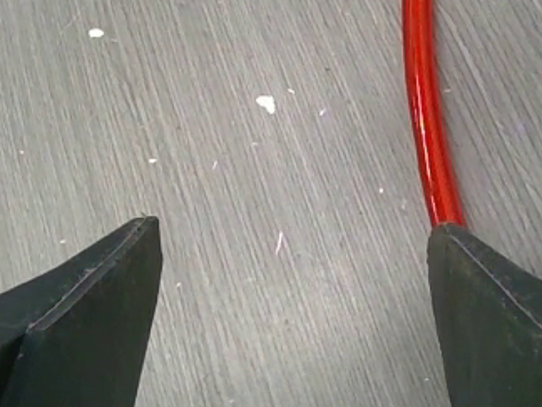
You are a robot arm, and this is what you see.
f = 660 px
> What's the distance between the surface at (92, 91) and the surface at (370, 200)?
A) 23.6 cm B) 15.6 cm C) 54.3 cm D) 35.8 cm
B
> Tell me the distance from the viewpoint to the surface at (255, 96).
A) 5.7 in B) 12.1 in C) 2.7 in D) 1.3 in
B
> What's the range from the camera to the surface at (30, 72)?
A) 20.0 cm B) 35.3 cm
B
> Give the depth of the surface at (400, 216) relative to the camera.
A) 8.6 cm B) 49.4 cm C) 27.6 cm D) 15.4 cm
C
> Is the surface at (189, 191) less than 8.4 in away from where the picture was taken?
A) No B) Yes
A
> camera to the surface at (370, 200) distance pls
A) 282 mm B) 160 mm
A
